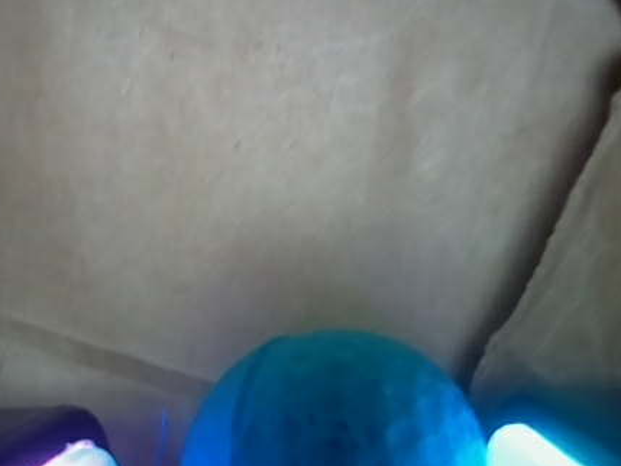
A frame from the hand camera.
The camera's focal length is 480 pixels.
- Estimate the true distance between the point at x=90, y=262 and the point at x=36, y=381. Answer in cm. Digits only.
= 2.4
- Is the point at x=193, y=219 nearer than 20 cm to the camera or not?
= Yep
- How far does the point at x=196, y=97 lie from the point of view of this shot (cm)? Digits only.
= 7.6
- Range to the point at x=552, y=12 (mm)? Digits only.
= 78
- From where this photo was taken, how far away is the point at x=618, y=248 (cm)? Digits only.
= 8.1
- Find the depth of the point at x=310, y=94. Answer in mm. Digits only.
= 77
